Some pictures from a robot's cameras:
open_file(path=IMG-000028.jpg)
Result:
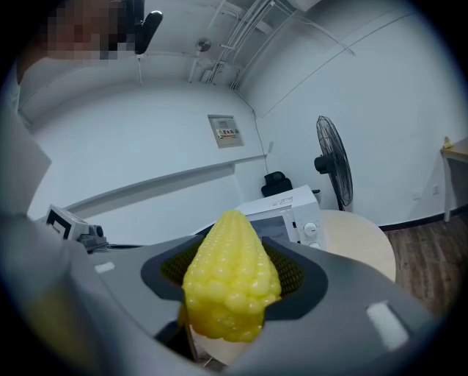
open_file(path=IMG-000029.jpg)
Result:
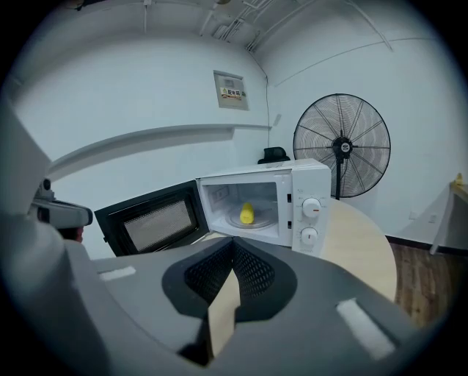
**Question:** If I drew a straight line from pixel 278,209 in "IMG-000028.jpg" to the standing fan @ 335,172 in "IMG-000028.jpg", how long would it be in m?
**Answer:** around 0.813 meters

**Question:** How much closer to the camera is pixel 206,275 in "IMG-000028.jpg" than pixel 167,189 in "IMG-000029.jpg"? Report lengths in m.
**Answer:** 0.270 meters

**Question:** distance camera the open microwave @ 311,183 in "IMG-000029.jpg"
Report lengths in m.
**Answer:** around 0.199 meters

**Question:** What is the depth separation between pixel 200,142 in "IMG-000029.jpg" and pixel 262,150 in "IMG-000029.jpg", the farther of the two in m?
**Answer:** around 0.321 meters

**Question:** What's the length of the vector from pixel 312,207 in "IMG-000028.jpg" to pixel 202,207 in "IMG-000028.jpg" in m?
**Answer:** around 1.171 meters

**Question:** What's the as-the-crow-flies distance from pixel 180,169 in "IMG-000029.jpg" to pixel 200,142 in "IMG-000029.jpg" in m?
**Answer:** around 0.373 meters

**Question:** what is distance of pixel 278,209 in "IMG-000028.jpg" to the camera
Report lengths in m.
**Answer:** around 0.368 meters

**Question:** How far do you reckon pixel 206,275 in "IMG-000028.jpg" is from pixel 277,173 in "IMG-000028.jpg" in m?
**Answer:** around 1.687 meters

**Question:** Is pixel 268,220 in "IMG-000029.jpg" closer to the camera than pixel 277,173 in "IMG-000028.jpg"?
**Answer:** yes

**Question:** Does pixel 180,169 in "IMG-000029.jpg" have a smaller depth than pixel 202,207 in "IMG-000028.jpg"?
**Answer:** yes

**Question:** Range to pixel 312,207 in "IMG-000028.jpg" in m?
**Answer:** around 0.282 meters

